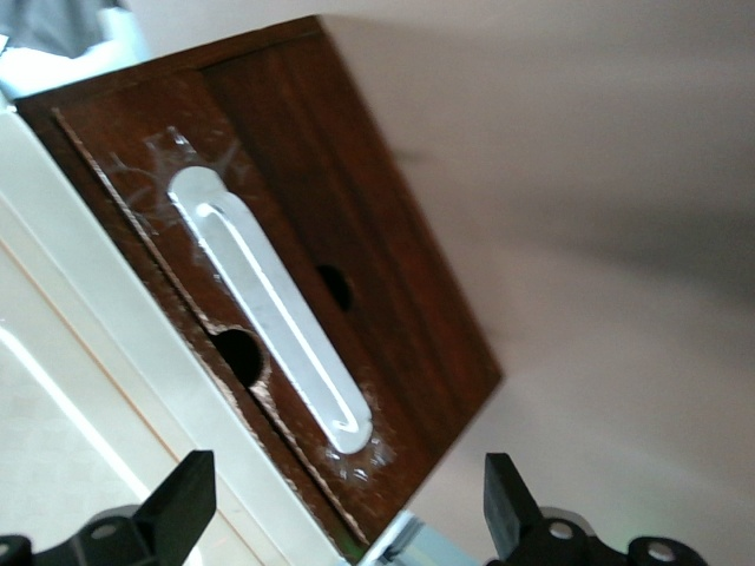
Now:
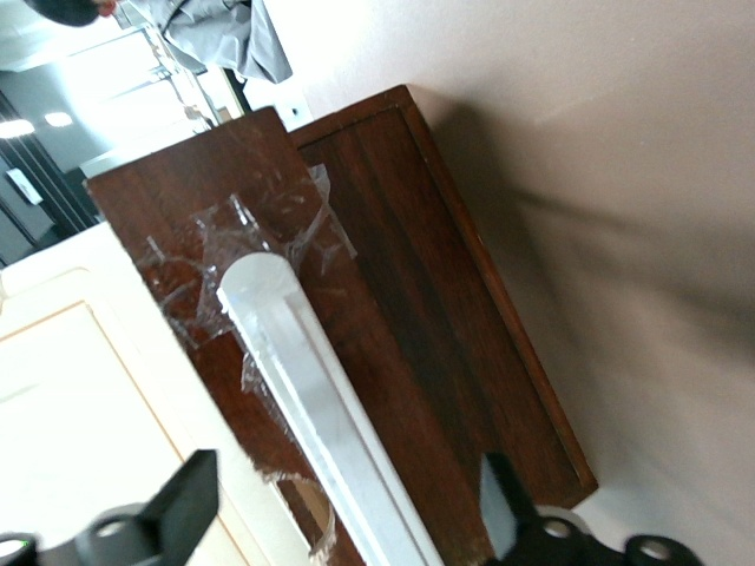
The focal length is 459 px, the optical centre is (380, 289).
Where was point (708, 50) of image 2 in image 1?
out of view
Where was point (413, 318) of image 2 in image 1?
[352, 234]
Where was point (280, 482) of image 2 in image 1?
[247, 412]
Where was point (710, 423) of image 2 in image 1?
[612, 259]
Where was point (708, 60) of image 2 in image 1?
out of view
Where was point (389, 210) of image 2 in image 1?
[321, 130]
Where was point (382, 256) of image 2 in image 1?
[320, 173]
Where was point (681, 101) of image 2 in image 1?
out of view
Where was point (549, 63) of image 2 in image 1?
out of view
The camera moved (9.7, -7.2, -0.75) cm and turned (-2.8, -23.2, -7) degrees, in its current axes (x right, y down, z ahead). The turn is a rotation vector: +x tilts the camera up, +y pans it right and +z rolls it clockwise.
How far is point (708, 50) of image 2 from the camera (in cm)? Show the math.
Match in image 1: out of view, so can't triangulate
Estimated depth ~ 13.8 cm
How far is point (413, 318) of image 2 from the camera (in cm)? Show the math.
Match in image 1: (352, 234)
Lens distortion: small
Without the rotation = (352, 234) rotated by (2.8, 23.2, 7) degrees = (554, 215)
Parallax in x = 554 - 413 = 141 px
Pixels from centre = 554 - 380 = 174 px
Depth = (focal length * move right - pixels from centre * move ahead) / parallax = (459 * 9.7 - 174 * (-0.75)) / 141 = (4452.3 - (-130.5)) / 141 = 4582.8 / 141 = 32.5 cm
